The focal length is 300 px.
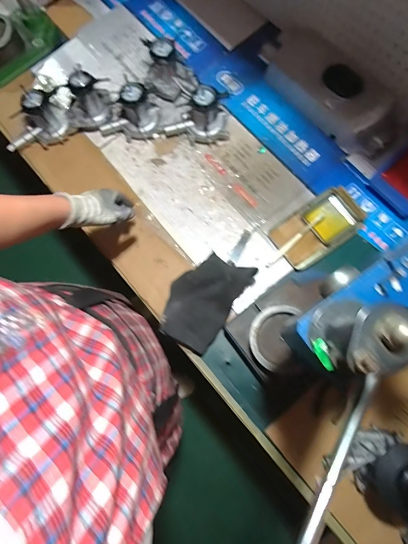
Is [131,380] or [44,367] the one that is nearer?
[44,367]

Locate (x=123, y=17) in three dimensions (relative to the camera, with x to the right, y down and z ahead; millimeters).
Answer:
(-221, -695, 833)

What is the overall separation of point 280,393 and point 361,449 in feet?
0.58

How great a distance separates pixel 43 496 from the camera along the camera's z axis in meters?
0.16

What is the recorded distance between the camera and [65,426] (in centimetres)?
18.9

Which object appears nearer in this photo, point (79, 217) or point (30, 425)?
point (30, 425)

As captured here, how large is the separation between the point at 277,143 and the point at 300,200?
163mm

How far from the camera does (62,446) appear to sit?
18.0cm

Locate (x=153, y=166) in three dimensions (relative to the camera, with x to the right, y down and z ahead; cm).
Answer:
(-12.7, -26.3, 76.3)

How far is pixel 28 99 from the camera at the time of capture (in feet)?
2.30

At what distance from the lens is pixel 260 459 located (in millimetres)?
1303

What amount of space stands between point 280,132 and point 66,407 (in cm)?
76.4

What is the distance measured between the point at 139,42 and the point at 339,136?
60.1 cm

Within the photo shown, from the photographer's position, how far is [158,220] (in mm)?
731

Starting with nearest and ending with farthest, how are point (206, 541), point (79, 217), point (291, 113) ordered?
point (79, 217), point (291, 113), point (206, 541)

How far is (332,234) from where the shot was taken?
2.295ft

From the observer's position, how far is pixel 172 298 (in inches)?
25.79

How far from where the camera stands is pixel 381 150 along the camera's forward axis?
71.3 cm

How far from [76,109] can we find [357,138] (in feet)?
2.28

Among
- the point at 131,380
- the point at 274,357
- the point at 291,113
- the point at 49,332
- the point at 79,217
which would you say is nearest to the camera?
the point at 49,332

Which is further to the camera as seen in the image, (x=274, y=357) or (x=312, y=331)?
(x=274, y=357)

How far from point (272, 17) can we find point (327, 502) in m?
1.00

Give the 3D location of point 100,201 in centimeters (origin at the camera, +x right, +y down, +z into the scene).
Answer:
(-17.5, -11.9, 51.5)
